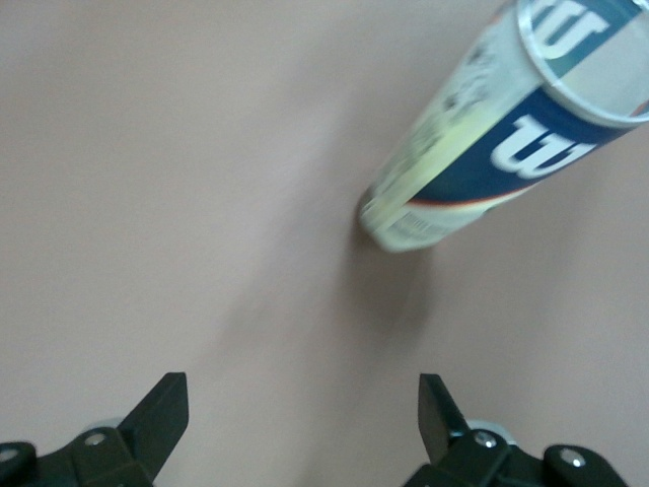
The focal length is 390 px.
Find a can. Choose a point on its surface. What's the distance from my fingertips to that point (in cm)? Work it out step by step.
Where the fingertips would meet: at (303, 396), depth: about 16.4 cm
Can: at (487, 142), depth: about 19.3 cm
Ahead = object depth - fingertip depth = 19.3 - 16.4 = 2.9 cm
Right of the fingertips: about 8.9 cm
Down from the fingertips: about -11.4 cm
Straight-line distance = sqrt(ahead^2 + right^2 + down^2) = sqrt(2.9^2 + 8.9^2 + (-11.4)^2) = 14.8 cm
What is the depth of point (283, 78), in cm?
35.1
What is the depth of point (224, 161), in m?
0.319
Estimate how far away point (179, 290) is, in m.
0.285
